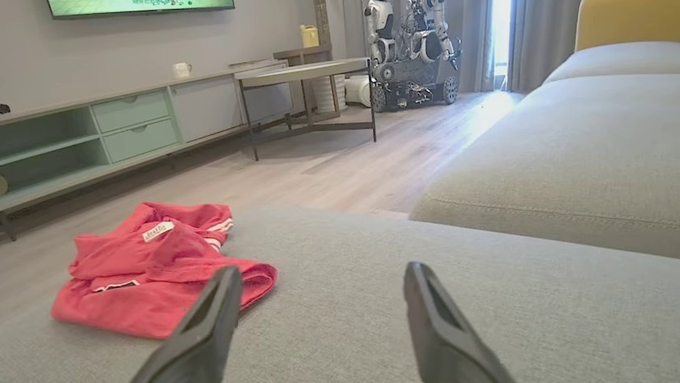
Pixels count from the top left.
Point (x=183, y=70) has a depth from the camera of 241 cm.
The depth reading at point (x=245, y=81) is 224 cm.
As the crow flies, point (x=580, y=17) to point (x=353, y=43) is 205 cm.
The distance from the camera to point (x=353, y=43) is 409 cm.
